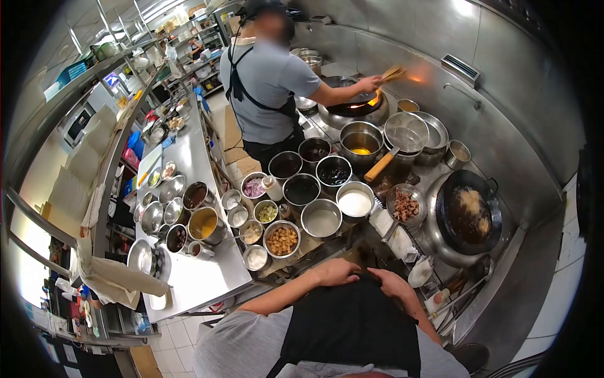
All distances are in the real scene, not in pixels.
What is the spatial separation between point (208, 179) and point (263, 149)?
382 millimetres

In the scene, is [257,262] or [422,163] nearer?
[257,262]

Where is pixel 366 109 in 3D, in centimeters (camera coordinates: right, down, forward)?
(44.4, -53.6, 110.8)

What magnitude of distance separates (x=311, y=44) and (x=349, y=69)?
61.0 centimetres

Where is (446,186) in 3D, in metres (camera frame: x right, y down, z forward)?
(0.700, -0.031, 0.706)

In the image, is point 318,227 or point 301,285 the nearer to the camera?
point 301,285

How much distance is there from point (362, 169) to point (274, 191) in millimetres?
463

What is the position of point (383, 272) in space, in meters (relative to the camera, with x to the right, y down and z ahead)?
(0.260, 0.242, 0.510)

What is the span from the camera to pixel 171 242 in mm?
819

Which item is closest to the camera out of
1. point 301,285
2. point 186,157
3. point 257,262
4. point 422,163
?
point 301,285

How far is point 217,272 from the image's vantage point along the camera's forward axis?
0.784m

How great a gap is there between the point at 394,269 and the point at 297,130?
897 millimetres

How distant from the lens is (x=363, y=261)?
133.3 centimetres

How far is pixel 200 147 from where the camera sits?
47.20 inches

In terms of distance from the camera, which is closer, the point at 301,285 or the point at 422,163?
the point at 301,285

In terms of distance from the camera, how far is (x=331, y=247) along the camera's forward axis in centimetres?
137.3

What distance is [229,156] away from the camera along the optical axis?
6.964ft

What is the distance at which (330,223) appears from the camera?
0.866 meters

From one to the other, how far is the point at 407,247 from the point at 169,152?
67.47 inches

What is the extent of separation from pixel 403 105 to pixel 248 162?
1.606m

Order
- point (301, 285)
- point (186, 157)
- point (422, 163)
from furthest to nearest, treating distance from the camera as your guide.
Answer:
point (186, 157) → point (422, 163) → point (301, 285)

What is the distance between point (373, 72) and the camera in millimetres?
1255

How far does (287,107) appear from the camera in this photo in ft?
2.885
